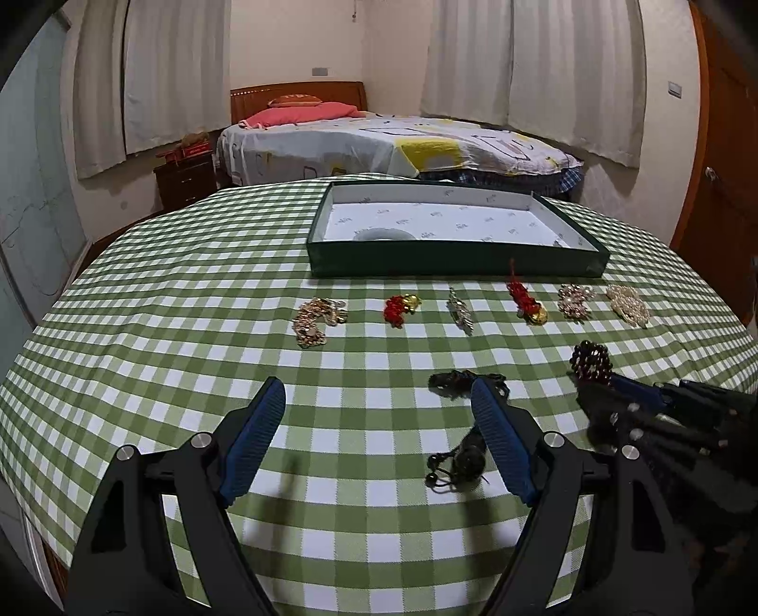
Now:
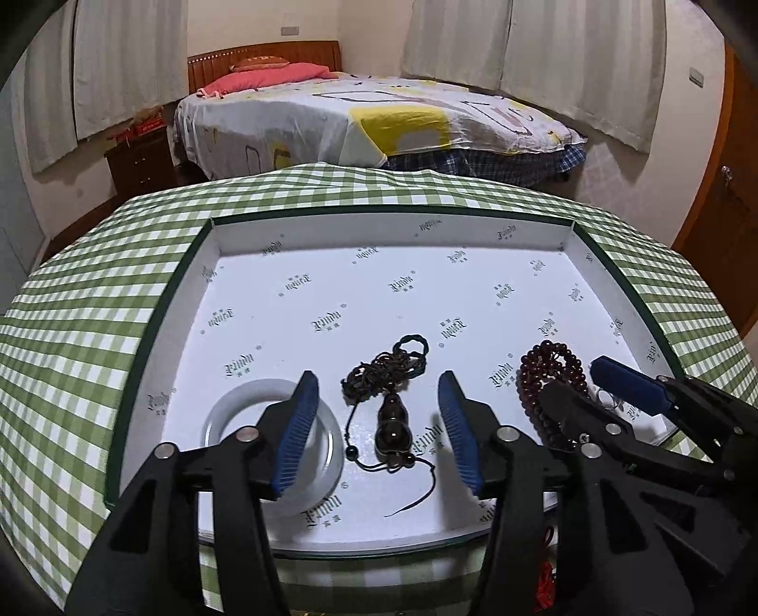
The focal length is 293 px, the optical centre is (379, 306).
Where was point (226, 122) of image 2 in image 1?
[284, 148]
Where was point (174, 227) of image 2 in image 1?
[289, 195]
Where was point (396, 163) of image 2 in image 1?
[425, 177]
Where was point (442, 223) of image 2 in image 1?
[455, 191]
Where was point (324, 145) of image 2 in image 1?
[376, 163]
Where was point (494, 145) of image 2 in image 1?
[497, 167]
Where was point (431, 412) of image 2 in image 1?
hidden
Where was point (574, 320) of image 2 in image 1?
[530, 232]
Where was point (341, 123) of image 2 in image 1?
[388, 148]
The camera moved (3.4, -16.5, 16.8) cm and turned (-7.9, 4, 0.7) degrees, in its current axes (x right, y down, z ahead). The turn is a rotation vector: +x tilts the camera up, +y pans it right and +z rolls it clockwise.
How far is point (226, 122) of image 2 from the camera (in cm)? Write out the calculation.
Same point in image 1: (284, 148)
Lens distortion: too large to triangulate
Depth by eye ≈ 71.3 cm
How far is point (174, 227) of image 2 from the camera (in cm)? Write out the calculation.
Same point in image 1: (289, 195)
Lens distortion: too large to triangulate
Depth by eye ≈ 25.4 cm
